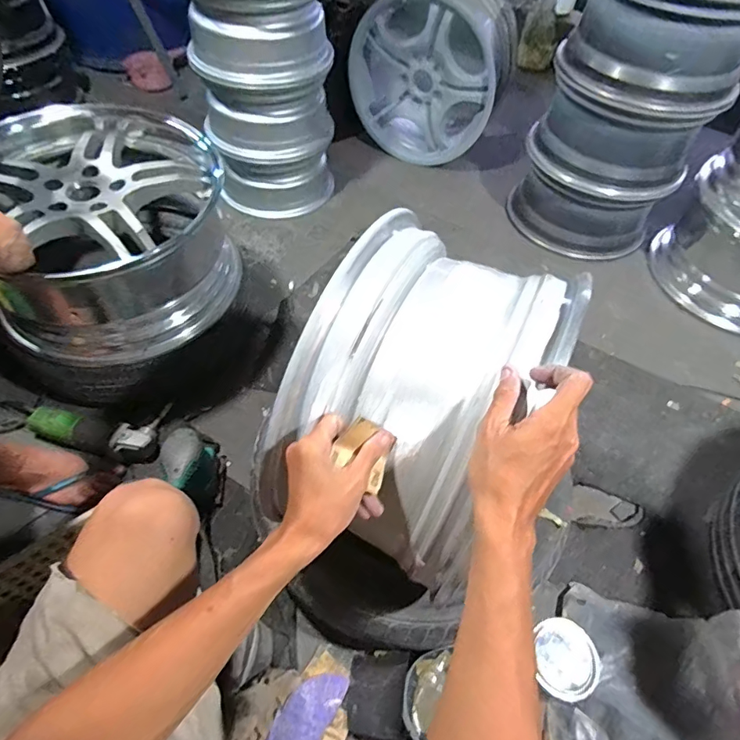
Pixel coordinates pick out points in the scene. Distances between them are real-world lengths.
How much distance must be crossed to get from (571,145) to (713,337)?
60.5cm

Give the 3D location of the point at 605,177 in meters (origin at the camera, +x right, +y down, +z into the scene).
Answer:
(0.618, -0.502, 1.258)

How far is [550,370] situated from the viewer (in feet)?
1.323

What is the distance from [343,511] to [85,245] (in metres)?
0.942

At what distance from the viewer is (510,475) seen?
0.364m

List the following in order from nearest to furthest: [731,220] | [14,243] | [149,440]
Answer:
[14,243] < [149,440] < [731,220]

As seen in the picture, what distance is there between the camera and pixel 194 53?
1186mm

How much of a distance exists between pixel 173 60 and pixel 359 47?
867 millimetres

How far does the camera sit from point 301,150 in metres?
1.359

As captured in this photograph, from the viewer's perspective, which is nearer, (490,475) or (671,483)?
(490,475)

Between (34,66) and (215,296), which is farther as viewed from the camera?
(34,66)

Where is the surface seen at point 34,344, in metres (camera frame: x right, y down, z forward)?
(-0.628, -0.046, 0.867)

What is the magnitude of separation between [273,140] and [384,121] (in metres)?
0.459

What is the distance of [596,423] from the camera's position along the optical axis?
3.431 ft

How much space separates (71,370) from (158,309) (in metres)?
0.215

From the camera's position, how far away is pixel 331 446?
437 millimetres

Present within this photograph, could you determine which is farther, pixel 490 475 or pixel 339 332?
pixel 339 332

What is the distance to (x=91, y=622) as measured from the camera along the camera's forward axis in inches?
15.35

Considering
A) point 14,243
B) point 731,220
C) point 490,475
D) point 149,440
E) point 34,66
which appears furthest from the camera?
point 34,66

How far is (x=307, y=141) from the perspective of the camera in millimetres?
1351

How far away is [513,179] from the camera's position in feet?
5.373

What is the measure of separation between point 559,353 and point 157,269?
693 millimetres

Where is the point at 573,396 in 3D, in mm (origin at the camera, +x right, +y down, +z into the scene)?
(165, 22, 377)
